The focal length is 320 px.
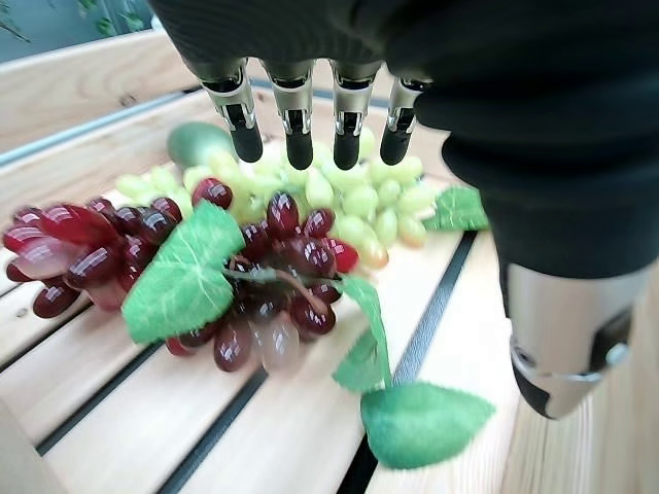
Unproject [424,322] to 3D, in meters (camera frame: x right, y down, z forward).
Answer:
(0.055, 0.036, 0.201)

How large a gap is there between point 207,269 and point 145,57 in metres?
0.28

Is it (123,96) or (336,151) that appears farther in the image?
(123,96)

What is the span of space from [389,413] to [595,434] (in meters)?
0.09

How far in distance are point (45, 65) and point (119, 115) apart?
65 mm

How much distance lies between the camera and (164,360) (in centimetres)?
18.2

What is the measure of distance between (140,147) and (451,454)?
0.37 meters

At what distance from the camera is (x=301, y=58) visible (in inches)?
3.04

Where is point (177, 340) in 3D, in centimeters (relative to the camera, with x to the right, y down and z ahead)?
(-8.5, 4.0, 17.3)

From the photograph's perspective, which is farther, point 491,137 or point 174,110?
point 174,110

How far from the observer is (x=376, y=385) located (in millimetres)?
162

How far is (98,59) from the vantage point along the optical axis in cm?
27.4

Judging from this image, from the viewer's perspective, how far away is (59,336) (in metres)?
0.19

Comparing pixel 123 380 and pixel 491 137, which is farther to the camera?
pixel 123 380

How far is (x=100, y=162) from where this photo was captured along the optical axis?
0.30m

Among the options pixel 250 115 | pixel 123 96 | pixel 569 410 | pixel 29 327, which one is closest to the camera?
pixel 569 410

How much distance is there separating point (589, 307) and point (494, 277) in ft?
0.57

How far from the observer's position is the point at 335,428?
0.16 metres

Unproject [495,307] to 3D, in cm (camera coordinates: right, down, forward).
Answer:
(10.1, 2.7, 20.7)

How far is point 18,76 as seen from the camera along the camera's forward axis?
9.26 inches

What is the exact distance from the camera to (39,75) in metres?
0.25

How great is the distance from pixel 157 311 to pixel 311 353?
0.08 meters

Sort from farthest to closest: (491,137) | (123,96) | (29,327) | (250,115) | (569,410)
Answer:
1. (123,96)
2. (29,327)
3. (250,115)
4. (569,410)
5. (491,137)
